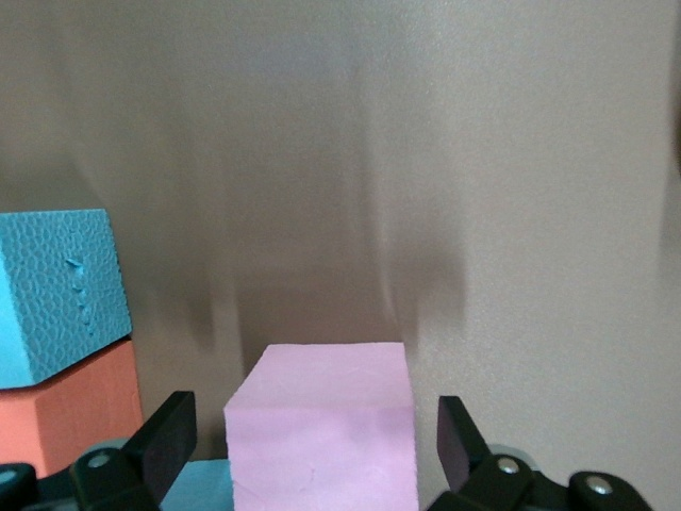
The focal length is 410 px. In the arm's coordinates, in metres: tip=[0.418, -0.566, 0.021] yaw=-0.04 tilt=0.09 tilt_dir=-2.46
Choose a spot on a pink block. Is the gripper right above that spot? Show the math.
Pink block: at (319, 427)
Going straight down, the gripper lands at: (318, 416)
Error right in the image ≈ 0.005 m
Error up in the image ≈ 0.015 m (as if seen from straight overhead; perspective puts the point's pixel below the landing spot)
Image right, in the arm's axes = (cos(yaw), sin(yaw)) = (cos(-0.04), sin(-0.04)) = (0.999, -0.040)
Image up, in the arm's axes = (-sin(yaw), cos(yaw)) = (0.040, 0.999)
Move = error right × image right + error up × image up = 0.005 × (0.999, -0.040) + 0.015 × (0.040, 0.999) = (0.006, 0.015) m
Target = tip + move = (0.418, -0.566) + (0.006, 0.015) = (0.424, -0.551) m
Length of the move = √(0.006² + 0.015²) = 0.016 m
Lined up (within 0.02 m)? 0.016 < 0.02, so yes
